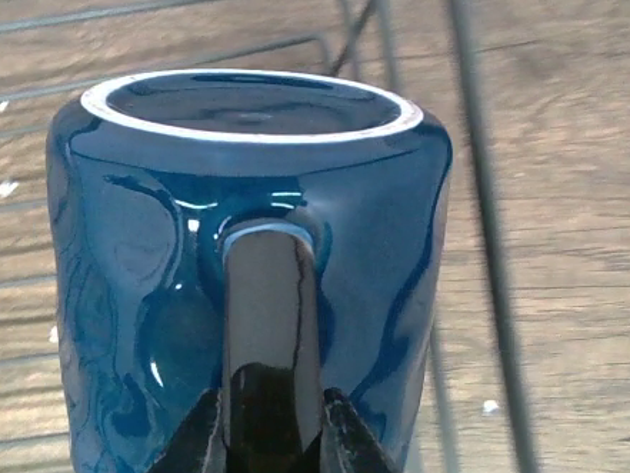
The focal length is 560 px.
Estimate the camera's range to the spot at column 470, row 307. Measure in mm.

about 230 mm

I want to know how far the spot at column 63, row 53 is from the camera. Measure in mm.

about 232 mm

How far apart, point to point, are the spot at column 123, row 370 and the spot at column 470, row 307 in mm?

about 162 mm

From the camera, how far is the spot at column 363, row 73 in mm?

about 235 mm

Which one's further back, the spot at column 262, row 465 or the spot at column 577, row 107?

the spot at column 577, row 107

What depth does the camera see the spot at column 123, row 370 at in mm?

about 100 mm

Looking at this photo, what's the depth of the spot at column 595, row 17 in mm?

about 239 mm

